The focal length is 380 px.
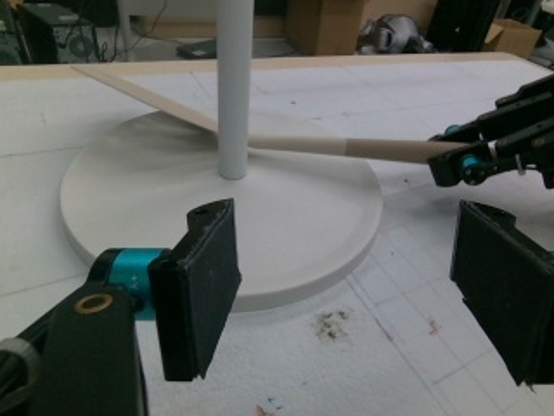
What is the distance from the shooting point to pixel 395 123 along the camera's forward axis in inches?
14.94

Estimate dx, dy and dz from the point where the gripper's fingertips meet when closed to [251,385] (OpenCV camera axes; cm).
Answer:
(-3.0, 7.0, 5.3)

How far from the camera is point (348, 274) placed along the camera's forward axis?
0.717ft

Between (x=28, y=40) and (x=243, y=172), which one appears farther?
(x=28, y=40)

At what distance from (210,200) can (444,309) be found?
0.15 meters

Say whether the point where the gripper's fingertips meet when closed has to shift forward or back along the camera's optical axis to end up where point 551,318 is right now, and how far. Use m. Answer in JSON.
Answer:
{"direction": "back", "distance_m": 0.047}

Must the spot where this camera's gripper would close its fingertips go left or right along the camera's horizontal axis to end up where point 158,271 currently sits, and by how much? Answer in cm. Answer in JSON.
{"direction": "left", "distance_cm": 4.2}

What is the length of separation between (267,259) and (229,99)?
0.314 ft

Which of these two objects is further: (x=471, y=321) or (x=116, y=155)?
(x=116, y=155)

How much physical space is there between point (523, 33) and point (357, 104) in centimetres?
278.4

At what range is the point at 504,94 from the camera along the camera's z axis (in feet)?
1.61

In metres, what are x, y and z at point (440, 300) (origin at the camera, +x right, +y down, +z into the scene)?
(0.094, 0.053, 0.209)

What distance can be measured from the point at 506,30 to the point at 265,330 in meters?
2.91

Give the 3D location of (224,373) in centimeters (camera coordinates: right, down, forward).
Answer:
(-2.3, 7.3, 16.9)

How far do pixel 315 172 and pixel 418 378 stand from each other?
0.511 feet

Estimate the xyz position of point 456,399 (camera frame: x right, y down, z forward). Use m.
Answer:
(0.082, 0.088, 0.165)

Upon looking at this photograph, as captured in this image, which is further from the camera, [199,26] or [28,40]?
[199,26]

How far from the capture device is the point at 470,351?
0.18 metres

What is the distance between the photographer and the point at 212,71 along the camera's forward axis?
435 millimetres

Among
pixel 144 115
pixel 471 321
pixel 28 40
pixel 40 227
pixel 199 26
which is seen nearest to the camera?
pixel 471 321

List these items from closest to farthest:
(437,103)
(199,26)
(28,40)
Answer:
(437,103) < (28,40) < (199,26)

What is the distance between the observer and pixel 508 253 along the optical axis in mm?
76

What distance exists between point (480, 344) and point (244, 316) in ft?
0.41

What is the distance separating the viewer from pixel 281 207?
244 millimetres

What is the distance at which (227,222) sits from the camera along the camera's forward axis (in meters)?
0.10

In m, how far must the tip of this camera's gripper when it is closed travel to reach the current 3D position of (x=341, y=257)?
0.11

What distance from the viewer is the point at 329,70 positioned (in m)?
0.48
